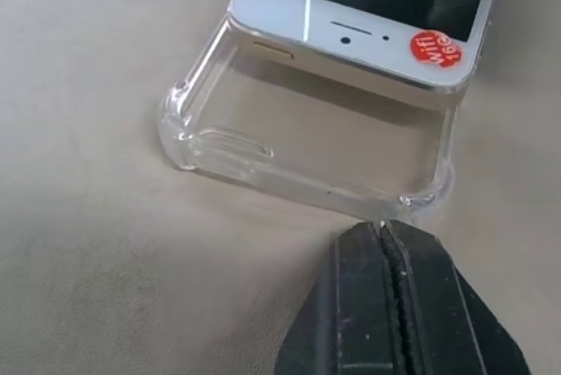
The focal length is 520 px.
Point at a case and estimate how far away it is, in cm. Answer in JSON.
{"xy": [260, 124], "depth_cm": 11.2}
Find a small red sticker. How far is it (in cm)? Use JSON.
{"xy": [432, 49], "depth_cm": 10.6}
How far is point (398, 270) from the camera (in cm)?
8.0
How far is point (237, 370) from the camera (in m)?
0.084
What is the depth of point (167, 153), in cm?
10.5
